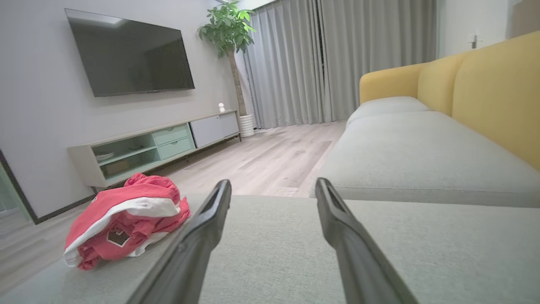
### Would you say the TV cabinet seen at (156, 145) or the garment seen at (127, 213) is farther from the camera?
The TV cabinet is the more distant one.

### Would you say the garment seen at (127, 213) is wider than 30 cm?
No

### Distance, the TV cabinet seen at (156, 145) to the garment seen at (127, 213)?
The distance is about 191.9 cm.

